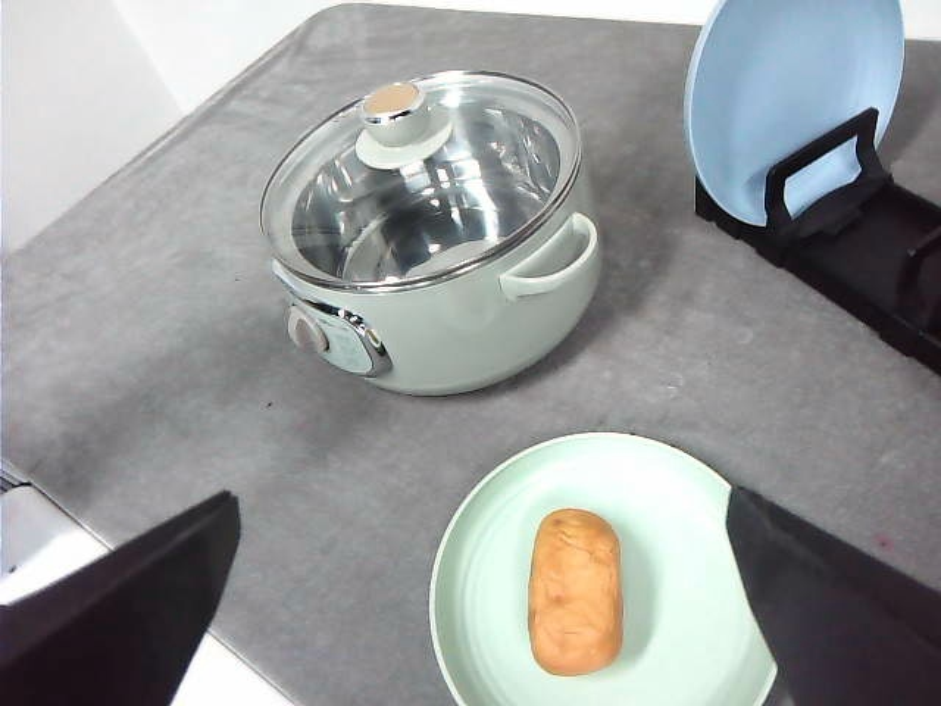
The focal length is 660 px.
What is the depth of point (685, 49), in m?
0.75
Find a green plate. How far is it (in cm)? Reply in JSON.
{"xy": [693, 515], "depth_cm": 41.4}
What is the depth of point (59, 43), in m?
1.34
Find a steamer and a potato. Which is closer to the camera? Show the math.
Steamer: pixel (440, 250), depth ≈ 59.3 cm
Potato: pixel (575, 590), depth ≈ 35.8 cm
Depths: 35.8 < 59.3
Answer: potato
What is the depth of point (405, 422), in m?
0.52
